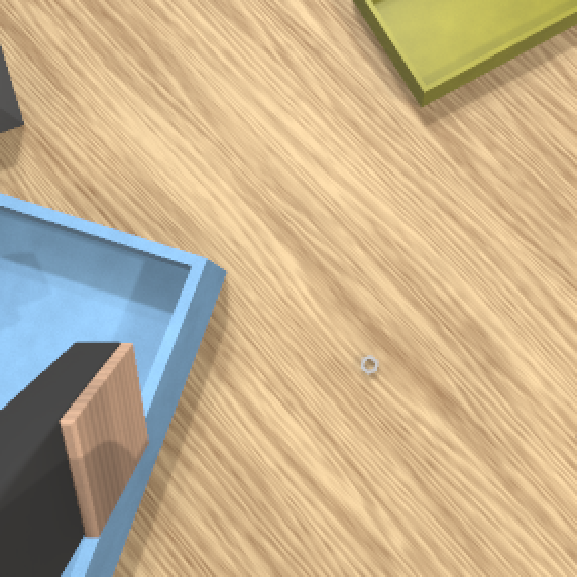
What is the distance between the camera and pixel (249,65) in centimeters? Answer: 36.8 cm
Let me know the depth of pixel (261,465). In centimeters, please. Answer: 33.3 cm
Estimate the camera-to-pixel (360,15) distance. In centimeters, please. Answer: 36.3 cm
